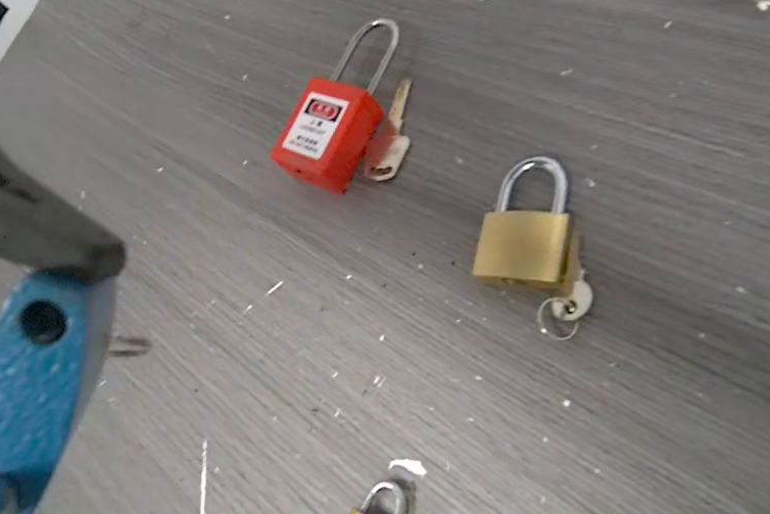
Would tapping the shackle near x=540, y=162 from the right move it closer to the middle of the image?
Answer: yes
One statement says the larger brass padlock near x=526, y=239 is right of the image centre; another says it is left. Which should be rejected, the first or the second?
Answer: the second
Tapping the shackle on its left edge sends it which way, away from the centre or toward the centre of the image?
Answer: away from the centre
In OpenGL-style texture coordinates with v = 0 at the bottom of the image, which has the greater v, the larger brass padlock near x=526, y=239 or the red padlock near x=322, y=145?
Answer: the red padlock
If x increases rightward in the image, is the image x of the larger brass padlock near x=526, y=239 minus the image x of the red padlock near x=322, y=145 negative or positive?
Answer: positive
